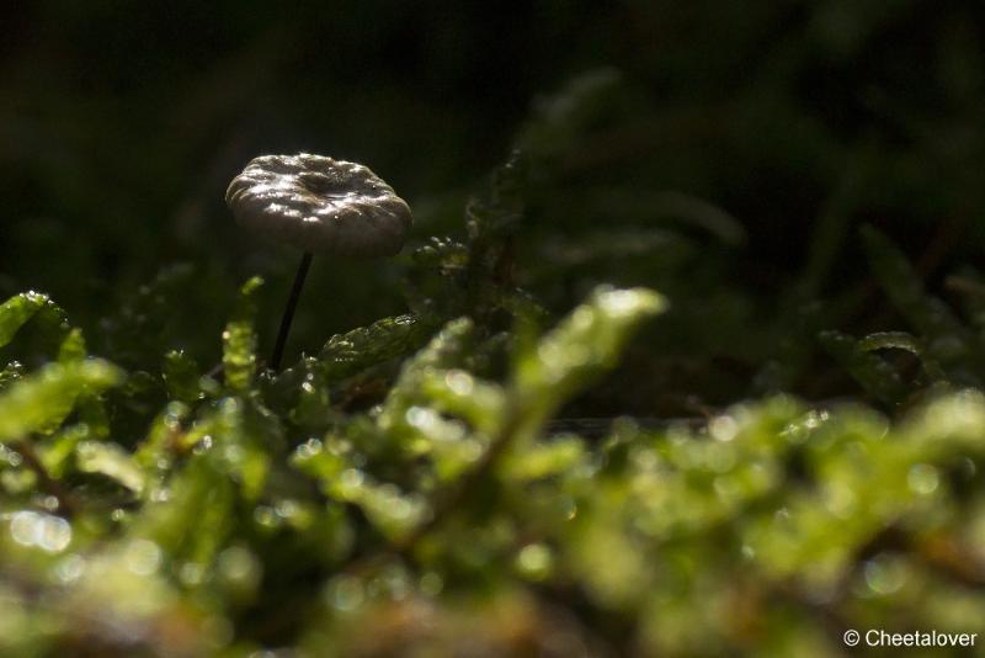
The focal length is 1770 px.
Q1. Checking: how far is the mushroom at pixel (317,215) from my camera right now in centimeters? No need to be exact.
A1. 12 centimeters

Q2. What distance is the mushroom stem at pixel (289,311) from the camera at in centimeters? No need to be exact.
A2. 13 centimeters

